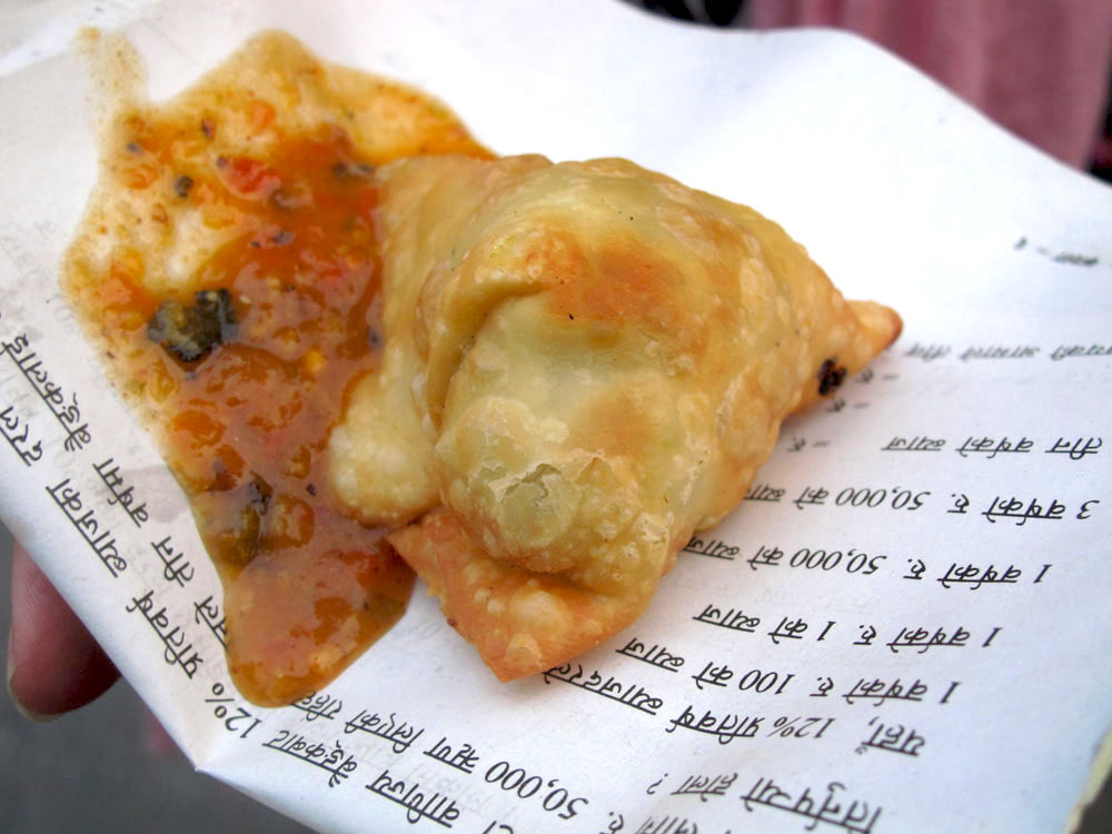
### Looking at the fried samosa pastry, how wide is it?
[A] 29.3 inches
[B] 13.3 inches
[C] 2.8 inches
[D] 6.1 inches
C

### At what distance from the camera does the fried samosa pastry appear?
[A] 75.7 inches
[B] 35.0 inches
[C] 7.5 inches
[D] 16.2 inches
C

